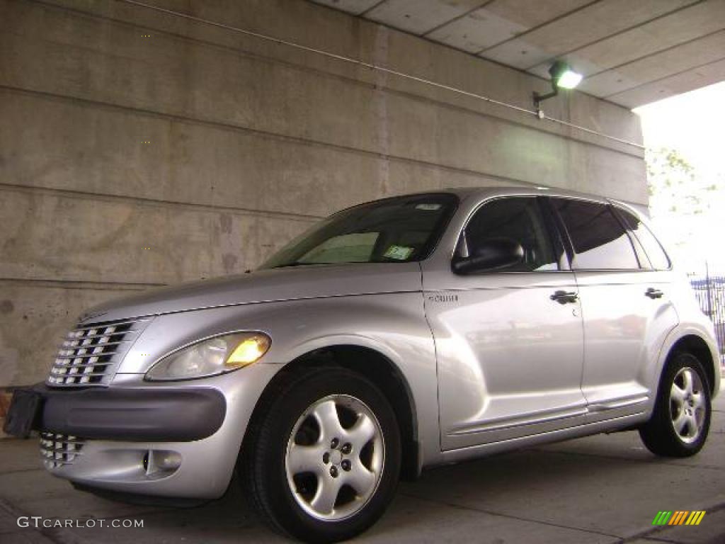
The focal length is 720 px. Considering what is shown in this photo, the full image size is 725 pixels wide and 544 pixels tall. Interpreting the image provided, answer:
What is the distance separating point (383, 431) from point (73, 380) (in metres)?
1.41

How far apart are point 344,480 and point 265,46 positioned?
651cm

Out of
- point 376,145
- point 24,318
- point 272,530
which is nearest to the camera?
point 272,530

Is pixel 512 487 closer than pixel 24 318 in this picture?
Yes

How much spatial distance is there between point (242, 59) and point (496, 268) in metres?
5.50

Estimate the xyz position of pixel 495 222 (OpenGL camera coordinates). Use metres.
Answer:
(0.77, 0.29, -4.16)

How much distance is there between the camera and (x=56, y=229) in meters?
6.92

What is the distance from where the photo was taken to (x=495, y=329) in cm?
377

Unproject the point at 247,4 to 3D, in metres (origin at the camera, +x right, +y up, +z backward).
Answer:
(-1.34, 3.10, -8.34)

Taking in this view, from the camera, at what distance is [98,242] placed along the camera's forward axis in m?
7.15

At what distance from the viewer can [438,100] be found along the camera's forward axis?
10.2 meters

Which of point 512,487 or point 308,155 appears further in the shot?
point 308,155

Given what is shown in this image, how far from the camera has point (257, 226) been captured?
27.1 feet

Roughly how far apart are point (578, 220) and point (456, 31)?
5.99 meters

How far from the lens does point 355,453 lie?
10.4 feet

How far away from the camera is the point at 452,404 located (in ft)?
11.5

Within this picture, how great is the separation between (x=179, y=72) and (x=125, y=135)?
960 mm

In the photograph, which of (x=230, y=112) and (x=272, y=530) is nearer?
(x=272, y=530)

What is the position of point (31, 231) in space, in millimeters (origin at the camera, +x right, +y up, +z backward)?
(-3123, 384, -6773)

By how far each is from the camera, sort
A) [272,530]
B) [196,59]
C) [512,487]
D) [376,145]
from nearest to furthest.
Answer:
1. [272,530]
2. [512,487]
3. [196,59]
4. [376,145]

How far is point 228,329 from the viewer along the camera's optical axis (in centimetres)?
300

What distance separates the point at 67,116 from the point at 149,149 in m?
0.86

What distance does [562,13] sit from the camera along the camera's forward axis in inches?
367
